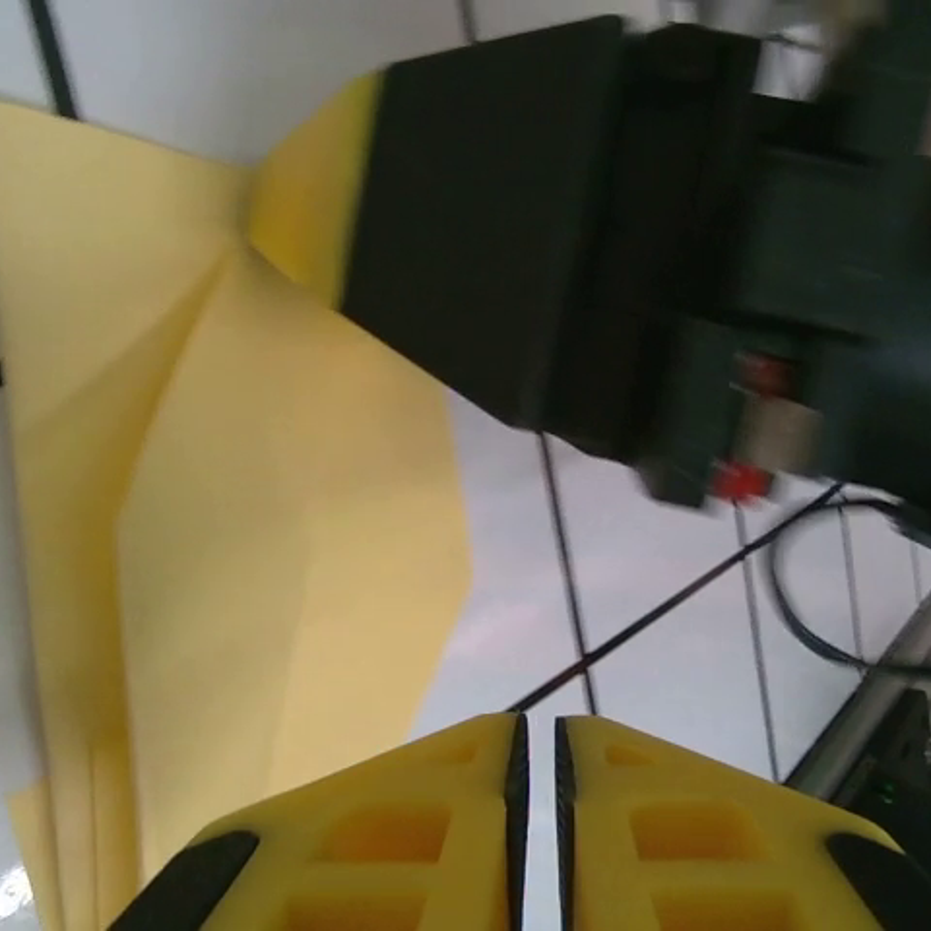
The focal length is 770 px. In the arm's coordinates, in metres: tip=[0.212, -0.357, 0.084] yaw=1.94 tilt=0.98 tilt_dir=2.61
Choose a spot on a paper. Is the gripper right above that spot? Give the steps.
Paper: at (200, 406)
Going straight down, the gripper lands at: (238, 673)
Error right in the image ≈ -0.009 m
Error up in the image ≈ 0.049 m
Image right, in the arm's axes = (cos(yaw), sin(yaw)) = (cos(1.94), sin(1.94)) = (-0.361, 0.933)
Image up, in the arm's axes = (-sin(yaw), cos(yaw)) = (-0.933, -0.361)
Move = error right × image right + error up × image up = -0.009 × (-0.361, 0.933) + 0.049 × (-0.933, -0.361) = (-0.042, -0.026) m
New position = tip + move = (0.212, -0.357) + (-0.042, -0.026) = (0.170, -0.383) m
Distance to move = √((-0.042)² + (-0.026)²) = 0.049 m
Lined up (within 0.02 m)? 0.049 ≥ 0.02, so no
